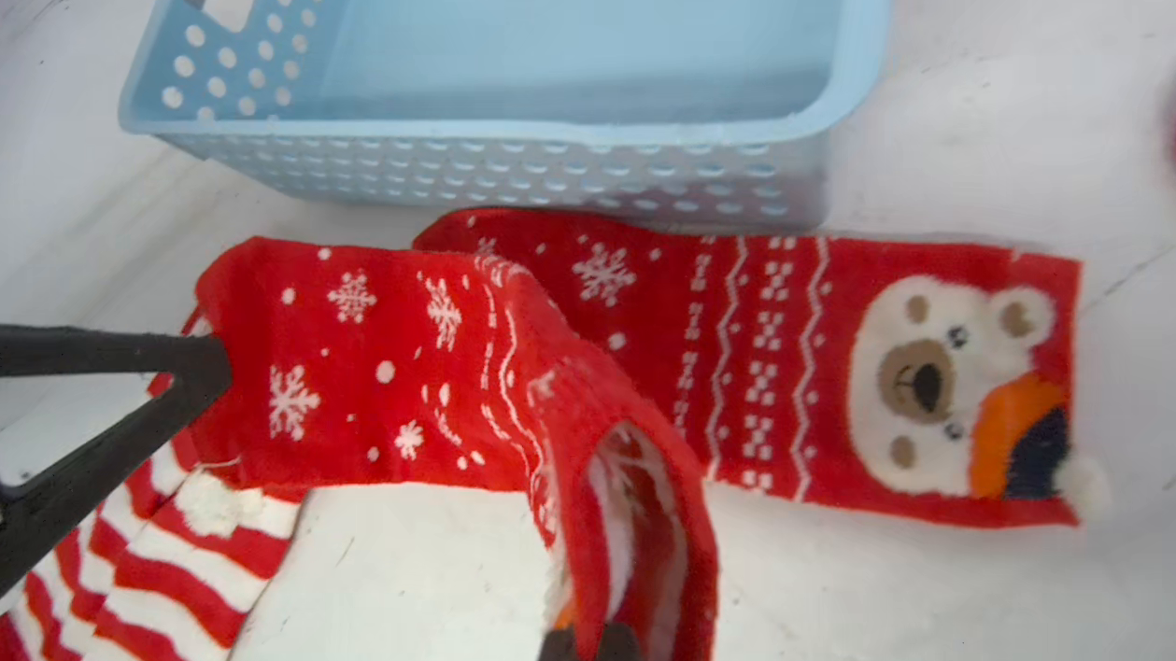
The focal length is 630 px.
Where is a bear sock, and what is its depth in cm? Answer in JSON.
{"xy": [765, 348], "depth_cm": 21.3}
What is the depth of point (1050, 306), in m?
0.176
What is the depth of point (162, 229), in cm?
38.0
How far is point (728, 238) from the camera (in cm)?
22.9
